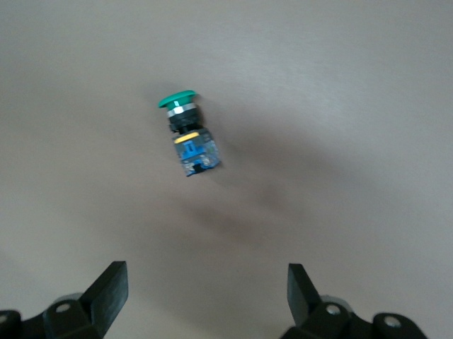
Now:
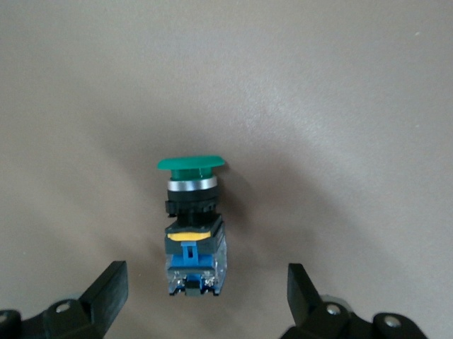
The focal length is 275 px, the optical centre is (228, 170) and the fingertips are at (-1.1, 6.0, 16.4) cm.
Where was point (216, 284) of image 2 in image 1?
[211, 164]
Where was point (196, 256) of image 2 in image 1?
[194, 148]
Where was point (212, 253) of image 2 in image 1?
[202, 144]
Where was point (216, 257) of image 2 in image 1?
[206, 147]
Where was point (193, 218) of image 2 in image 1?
[186, 129]
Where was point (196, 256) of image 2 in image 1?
[194, 149]
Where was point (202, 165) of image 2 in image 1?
[182, 95]
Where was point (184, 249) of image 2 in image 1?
[186, 147]
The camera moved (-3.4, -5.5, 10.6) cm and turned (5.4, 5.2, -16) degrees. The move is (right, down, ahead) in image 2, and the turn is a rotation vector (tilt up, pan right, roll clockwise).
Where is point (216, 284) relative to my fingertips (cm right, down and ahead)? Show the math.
Match in image 1: (211, 164)
Lens distortion: small
Without the rotation = (211, 164) rotated by (-5.4, -5.2, 16) degrees = (185, 182)
Shift in y = 182 − 284 = -102 px
Pixels from centre = 182 − 170 = 12 px
Depth = (focal length × move down − pixels from centre × move ahead) ÷ shift = (275 × (-5.5) − 12 × 10.6) ÷ (-102) = (-1512.5 − 127.2) ÷ (-102) = -1639.7 ÷ (-102) = 16.1 cm
Right of the camera = (x − centre x) × depth ÷ focal length = (216 − 228) × 16.1 ÷ 275 = -0.7 cm
Down from the camera = (y − centre y) × depth ÷ focal length = (284 − 170) × 16.1 ÷ 275 = 6.7 cm
From the fingertips = (right, down, depth) − fingertips = (-0.7, 6.7, 16.1) − (-1.1, 6.0, 16.4) = (0.4, 0.7, -0.3) cm
Between the fingers? yes
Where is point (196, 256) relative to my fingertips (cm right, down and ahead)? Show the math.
Match in image 1: (194, 148)
Lens distortion: small
Without the rotation = (194, 148) rotated by (-5.4, -5.2, 16) degrees = (173, 161)
Shift in y = 161 − 256 = -95 px
Pixels from centre = 161 − 170 = -9 px
Depth = (focal length × move down − pixels from centre × move ahead) ÷ shift = (275 × (-5.5) − (-9) × 10.6) ÷ (-95) = (-1512.5 − (-95.4)) ÷ (-95) = -1417.1 ÷ (-95) = 14.9 cm
Right of the camera = (x − centre x) × depth ÷ focal length = (196 − 228) × 14.9 ÷ 275 = -1.7 cm
Down from the camera = (y − centre y) × depth ÷ focal length = (256 − 170) × 14.9 ÷ 275 = 4.7 cm
From the fingertips = (right, down, depth) − fingertips = (-1.7, 4.7, 14.9) − (-1.1, 6.0, 16.4) = (-0.6, -1.3, -1.5) cm
Between the fingers? maybe
